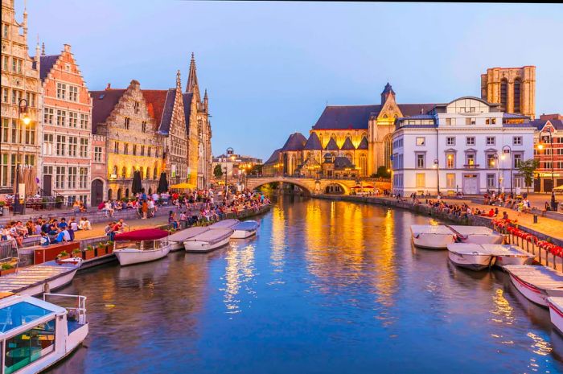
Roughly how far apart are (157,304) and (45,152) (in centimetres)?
2693

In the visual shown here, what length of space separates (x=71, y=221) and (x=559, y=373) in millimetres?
24454

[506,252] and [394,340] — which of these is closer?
[394,340]

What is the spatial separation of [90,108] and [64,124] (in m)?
3.73

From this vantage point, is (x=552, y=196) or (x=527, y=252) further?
(x=552, y=196)

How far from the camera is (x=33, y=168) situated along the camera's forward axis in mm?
36188

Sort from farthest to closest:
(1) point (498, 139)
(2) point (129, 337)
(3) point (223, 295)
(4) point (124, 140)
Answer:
(1) point (498, 139) > (4) point (124, 140) > (3) point (223, 295) > (2) point (129, 337)

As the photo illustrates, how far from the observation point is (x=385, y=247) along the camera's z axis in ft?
118

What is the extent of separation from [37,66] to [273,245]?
2349 cm

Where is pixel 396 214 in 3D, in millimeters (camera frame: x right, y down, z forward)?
(14800, 3531, 64625)

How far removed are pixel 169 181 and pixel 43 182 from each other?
22621 mm

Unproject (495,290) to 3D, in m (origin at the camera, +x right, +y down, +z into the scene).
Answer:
(9.50, 4.60, 22.19)

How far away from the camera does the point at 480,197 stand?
244ft

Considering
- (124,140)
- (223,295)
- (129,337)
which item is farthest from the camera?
(124,140)

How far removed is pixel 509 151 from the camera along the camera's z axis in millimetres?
76250

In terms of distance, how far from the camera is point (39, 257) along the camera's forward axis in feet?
73.5

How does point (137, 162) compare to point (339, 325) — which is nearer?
point (339, 325)

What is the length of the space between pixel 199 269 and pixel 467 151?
6326 centimetres

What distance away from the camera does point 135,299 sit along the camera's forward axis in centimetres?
2022

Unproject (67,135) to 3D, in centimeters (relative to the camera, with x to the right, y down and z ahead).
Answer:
(-1852, -446, 4341)

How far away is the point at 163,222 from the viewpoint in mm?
39031

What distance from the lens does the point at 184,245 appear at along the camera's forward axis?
1286 inches

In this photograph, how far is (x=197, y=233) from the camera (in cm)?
3569
